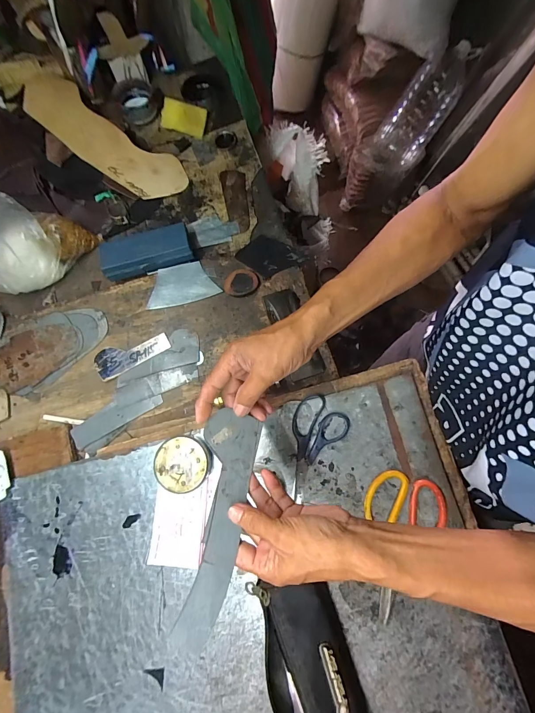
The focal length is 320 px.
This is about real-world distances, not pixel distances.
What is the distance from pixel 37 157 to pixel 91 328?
0.310 m

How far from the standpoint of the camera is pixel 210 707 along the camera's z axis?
40.8cm

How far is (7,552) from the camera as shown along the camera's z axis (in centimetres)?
46.7

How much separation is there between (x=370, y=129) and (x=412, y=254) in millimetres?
1428

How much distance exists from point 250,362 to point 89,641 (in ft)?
1.462

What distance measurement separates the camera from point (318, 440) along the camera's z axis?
0.454 metres

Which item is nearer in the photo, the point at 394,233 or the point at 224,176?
the point at 394,233

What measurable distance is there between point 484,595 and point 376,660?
0.828ft

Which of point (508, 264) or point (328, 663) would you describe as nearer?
point (508, 264)

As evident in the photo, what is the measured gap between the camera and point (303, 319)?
1.102 feet

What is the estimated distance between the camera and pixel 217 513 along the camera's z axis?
12.41 inches

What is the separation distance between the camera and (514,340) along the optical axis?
0.274m

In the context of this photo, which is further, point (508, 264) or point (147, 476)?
point (147, 476)

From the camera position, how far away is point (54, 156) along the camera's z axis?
569 millimetres

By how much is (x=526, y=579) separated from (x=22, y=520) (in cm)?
60.7

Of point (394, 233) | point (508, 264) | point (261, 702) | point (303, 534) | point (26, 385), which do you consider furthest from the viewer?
point (26, 385)

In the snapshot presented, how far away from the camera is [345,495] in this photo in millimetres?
450

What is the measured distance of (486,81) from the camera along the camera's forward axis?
3.915 ft

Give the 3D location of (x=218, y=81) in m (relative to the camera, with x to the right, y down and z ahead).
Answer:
(-0.101, -0.561, 0.658)

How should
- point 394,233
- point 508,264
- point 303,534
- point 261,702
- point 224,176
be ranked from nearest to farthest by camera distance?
point 508,264, point 303,534, point 394,233, point 261,702, point 224,176

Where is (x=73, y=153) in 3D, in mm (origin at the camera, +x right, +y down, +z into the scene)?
(-347, -363, 579)

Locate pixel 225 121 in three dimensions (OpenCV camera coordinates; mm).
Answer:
(-84, -479, 657)

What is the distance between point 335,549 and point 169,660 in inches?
13.12
